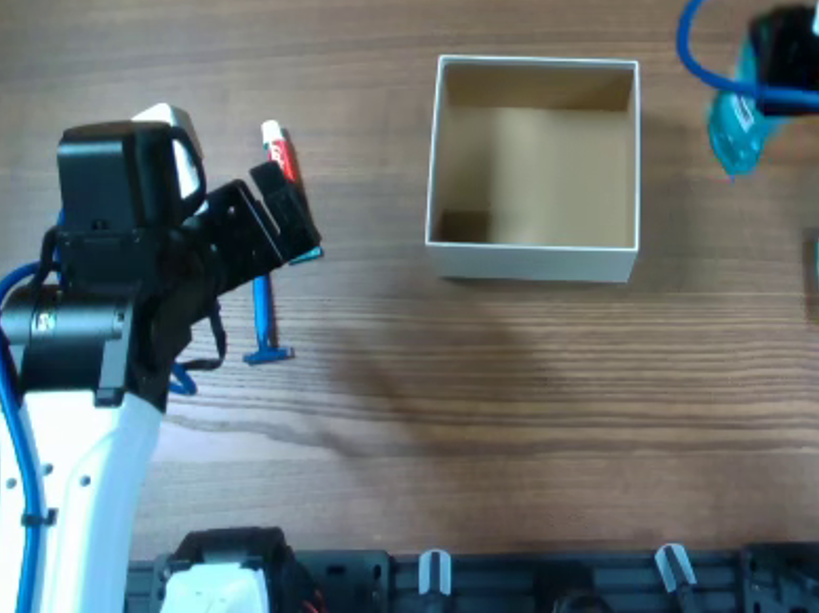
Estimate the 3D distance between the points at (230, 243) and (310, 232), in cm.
5.3
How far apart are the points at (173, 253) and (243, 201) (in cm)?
7.7
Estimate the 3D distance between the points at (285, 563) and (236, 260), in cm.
22.9
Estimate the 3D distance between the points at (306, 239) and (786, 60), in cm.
33.8
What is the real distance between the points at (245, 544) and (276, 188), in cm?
25.8
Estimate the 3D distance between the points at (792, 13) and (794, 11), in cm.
0.2
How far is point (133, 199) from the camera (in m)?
0.517
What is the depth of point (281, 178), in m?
0.656
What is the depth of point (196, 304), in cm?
58.0
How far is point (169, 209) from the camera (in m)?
0.544
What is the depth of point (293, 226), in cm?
65.7
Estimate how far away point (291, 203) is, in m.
0.653
